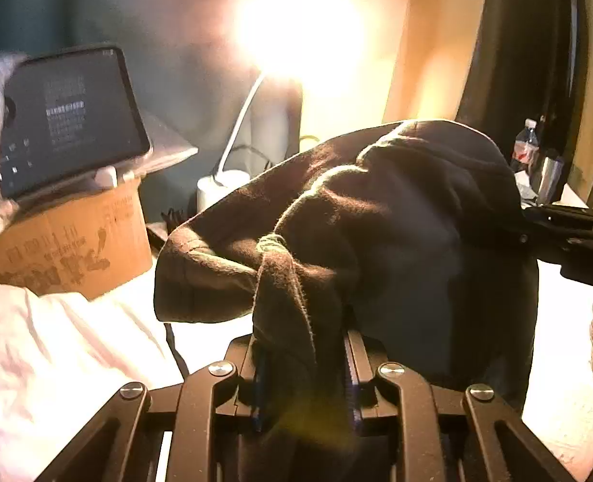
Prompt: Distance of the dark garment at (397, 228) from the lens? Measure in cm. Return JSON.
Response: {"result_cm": 11.9}

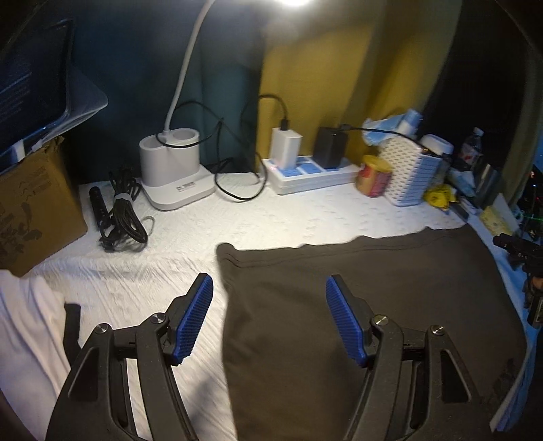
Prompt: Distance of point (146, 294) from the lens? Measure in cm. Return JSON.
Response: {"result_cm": 16.0}

